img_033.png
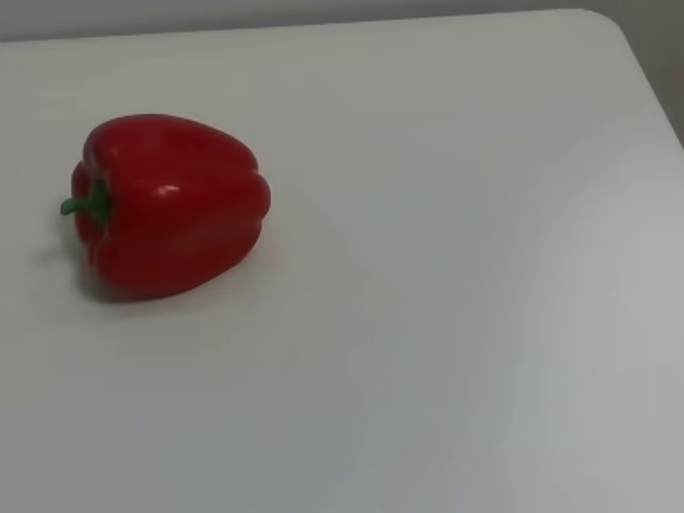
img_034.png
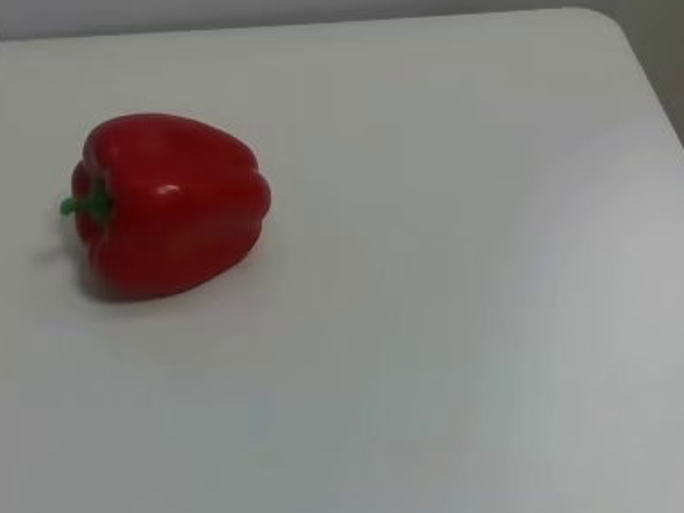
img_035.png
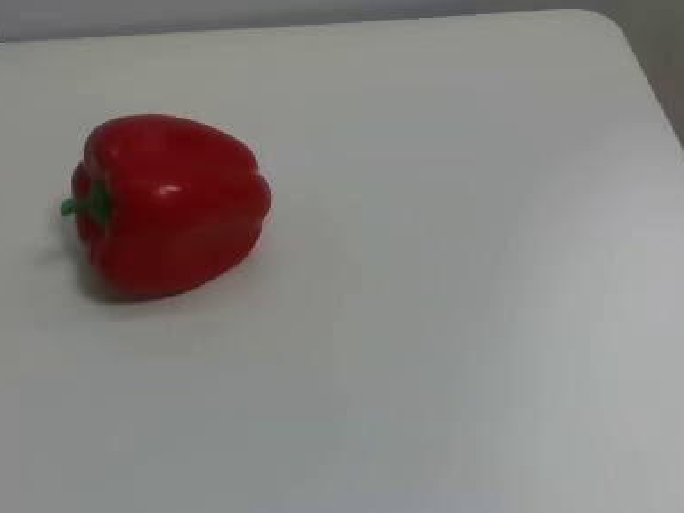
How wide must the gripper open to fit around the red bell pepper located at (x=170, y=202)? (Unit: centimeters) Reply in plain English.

Approximately 9.0 cm.

